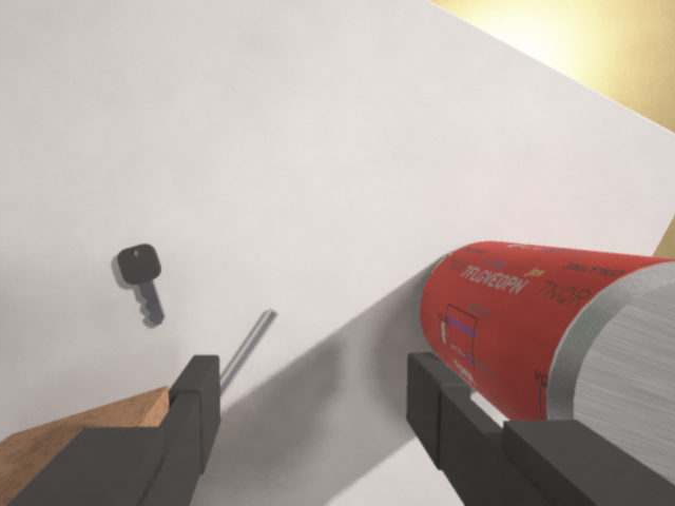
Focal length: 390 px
Estimate the distance between the camera and the can at pixel x=602, y=350.
11 centimeters or so.
Let me know the depth of the key at pixel x=143, y=276.
I'd say 19 centimeters.
Can you tell how far the spot at x=71, y=239 is from the camera?
I'd estimate 19 centimeters.
